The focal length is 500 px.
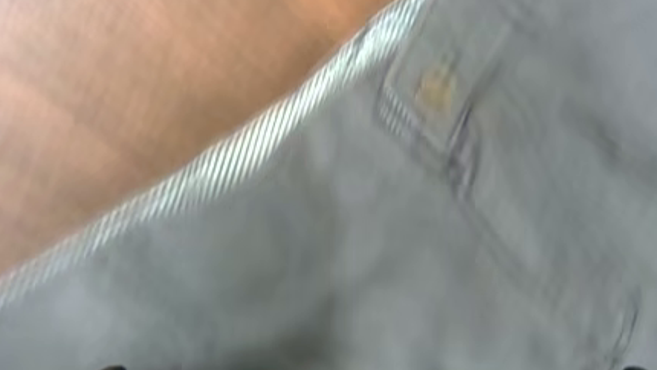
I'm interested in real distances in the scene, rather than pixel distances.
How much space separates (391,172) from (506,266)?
79 mm

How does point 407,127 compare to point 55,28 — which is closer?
point 55,28

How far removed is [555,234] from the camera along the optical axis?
232mm

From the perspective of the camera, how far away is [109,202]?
0.158m

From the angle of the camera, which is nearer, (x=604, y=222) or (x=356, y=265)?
(x=356, y=265)

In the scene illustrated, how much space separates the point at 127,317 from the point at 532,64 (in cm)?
18.7

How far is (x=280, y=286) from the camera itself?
0.183 metres

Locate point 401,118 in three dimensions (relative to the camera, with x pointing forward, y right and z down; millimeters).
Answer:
(191, 28, -25)

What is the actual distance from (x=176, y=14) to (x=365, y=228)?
0.319ft

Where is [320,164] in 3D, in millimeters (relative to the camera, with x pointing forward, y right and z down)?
(182, -3, -7)

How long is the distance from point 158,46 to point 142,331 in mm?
91

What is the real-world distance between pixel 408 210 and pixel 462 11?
81 millimetres

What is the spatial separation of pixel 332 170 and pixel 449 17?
0.076 m

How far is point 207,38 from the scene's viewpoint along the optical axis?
16.2 cm

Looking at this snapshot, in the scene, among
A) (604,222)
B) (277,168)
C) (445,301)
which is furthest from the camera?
(604,222)

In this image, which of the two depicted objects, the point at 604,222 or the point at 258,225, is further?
the point at 604,222

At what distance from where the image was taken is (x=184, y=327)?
172 mm

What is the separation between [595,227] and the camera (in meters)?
0.242

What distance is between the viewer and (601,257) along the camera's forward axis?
0.248m

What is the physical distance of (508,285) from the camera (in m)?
0.225

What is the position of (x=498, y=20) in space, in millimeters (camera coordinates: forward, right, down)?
(202, 70, -67)

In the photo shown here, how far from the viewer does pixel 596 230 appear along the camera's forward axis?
24.3 cm

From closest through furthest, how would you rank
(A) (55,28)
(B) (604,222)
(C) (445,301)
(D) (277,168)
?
1. (A) (55,28)
2. (D) (277,168)
3. (C) (445,301)
4. (B) (604,222)
